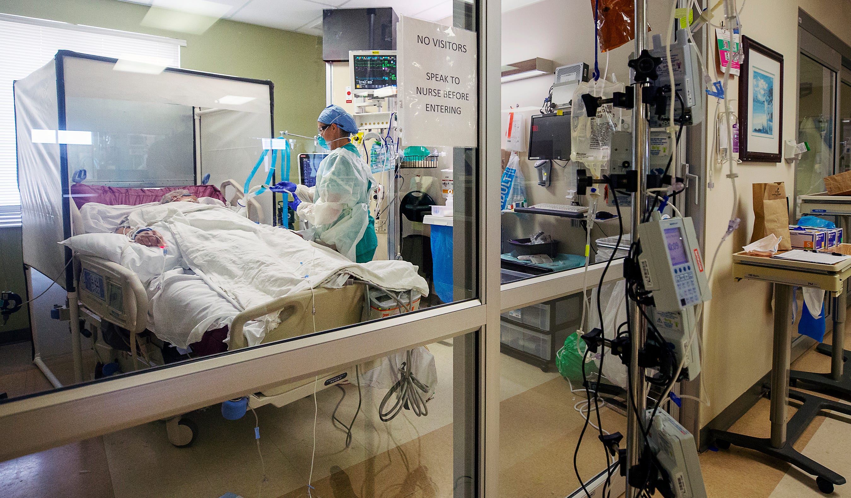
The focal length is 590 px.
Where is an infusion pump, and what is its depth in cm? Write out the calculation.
Location: (672, 263)
Opposite edges: (657, 212), (684, 308)
Span in the image = √((684 - 657)² + (308 - 212)²) = 100 px
Actual span ≈ 20.5 cm
Depth = focal length · actual span / span in the image = 590 · 20.5 / 100 = 121.0 cm
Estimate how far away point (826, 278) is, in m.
1.98
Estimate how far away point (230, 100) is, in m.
1.10
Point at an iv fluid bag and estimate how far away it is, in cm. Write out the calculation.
Location: (595, 127)
Opposite edges: (594, 177), (599, 80)
Span in the image = √((599 - 594)² + (177 - 80)²) = 97 px
Actual span ≈ 26.8 cm
Depth = focal length · actual span / span in the image = 590 · 26.8 / 97 = 163.0 cm
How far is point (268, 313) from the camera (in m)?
1.15
